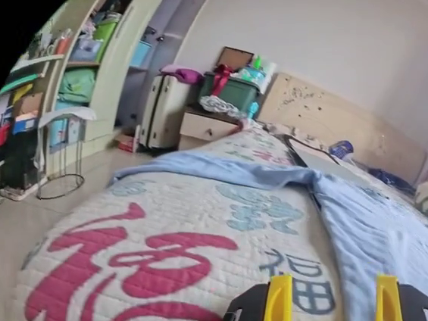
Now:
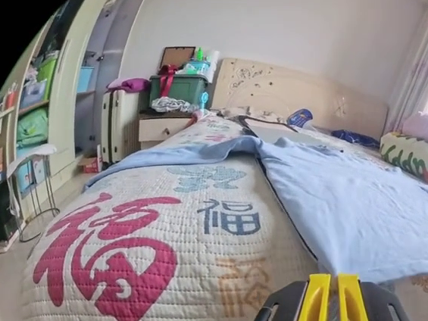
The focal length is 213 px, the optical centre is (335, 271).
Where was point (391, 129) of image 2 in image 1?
[427, 177]
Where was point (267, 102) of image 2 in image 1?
[313, 126]
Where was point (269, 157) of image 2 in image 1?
[325, 195]
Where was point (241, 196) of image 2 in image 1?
[304, 249]
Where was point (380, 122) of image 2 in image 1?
[416, 167]
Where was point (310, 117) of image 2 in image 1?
[351, 150]
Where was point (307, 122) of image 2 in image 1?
[347, 154]
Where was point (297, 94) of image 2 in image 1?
[342, 124]
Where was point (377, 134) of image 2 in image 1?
[412, 179]
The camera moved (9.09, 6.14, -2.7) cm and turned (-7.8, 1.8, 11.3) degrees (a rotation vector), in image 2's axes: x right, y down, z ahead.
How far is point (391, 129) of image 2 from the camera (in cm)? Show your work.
Match in image 1: (427, 177)
Lens distortion: too large to triangulate
Depth ≈ 212.4 cm
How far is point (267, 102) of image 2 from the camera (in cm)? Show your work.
Match in image 1: (313, 126)
Lens distortion: too large to triangulate
Depth ≈ 169.4 cm
